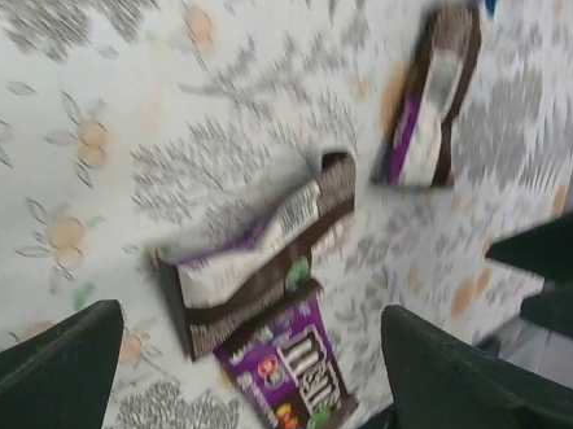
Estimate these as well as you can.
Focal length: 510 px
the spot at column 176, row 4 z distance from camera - 7.5in
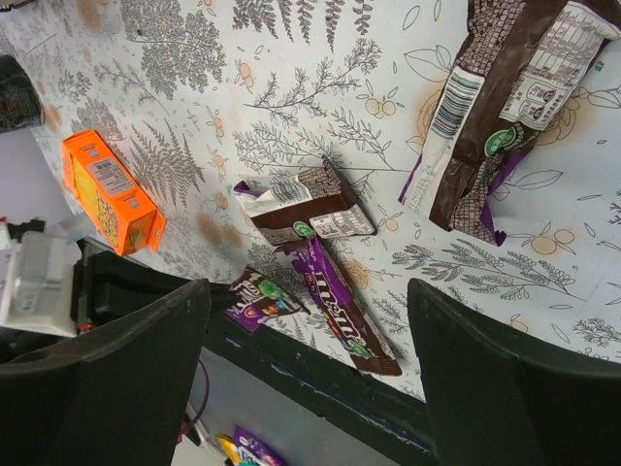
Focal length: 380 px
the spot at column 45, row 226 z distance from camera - 9.9in
